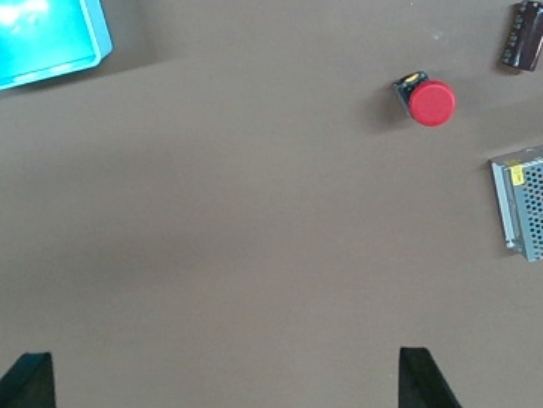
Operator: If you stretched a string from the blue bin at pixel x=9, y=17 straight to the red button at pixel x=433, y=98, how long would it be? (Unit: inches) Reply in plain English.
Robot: The actual distance between the blue bin at pixel x=9, y=17 and the red button at pixel x=433, y=98 is close to 15.6 inches.
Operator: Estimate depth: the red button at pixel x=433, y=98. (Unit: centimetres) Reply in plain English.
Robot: The camera sees the red button at pixel x=433, y=98 at a depth of 48.6 centimetres.
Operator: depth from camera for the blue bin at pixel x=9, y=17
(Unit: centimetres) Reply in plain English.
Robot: Seen from the camera, the blue bin at pixel x=9, y=17 lies at a depth of 54.8 centimetres.
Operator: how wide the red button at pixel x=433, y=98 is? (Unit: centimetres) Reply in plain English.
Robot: The span of the red button at pixel x=433, y=98 from edge to edge is 3.9 centimetres.
